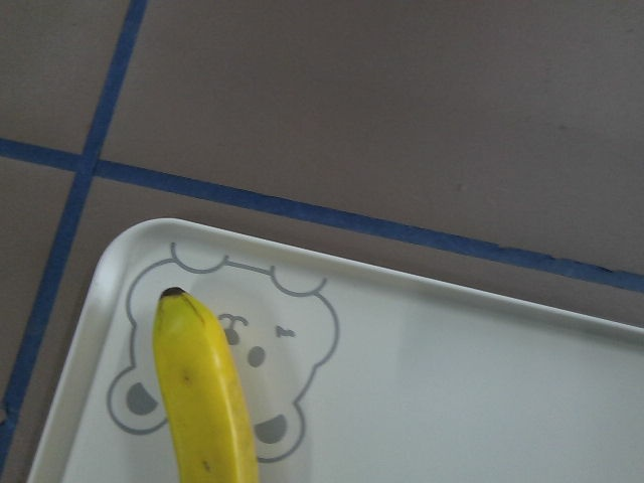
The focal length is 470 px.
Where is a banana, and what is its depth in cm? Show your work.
Pixel: (206, 412)
Edge pixels: (162, 396), (238, 379)
Size in pixels = √((238 - 162)² + (396 - 379)²) = 78 px
Actual size ≈ 3.5 cm
Depth = focal length × actual size / size in pixels = 470 × 3.5 / 78 = 21.1 cm
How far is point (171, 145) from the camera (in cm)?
26.2
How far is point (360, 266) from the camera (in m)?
0.249
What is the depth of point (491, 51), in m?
0.279
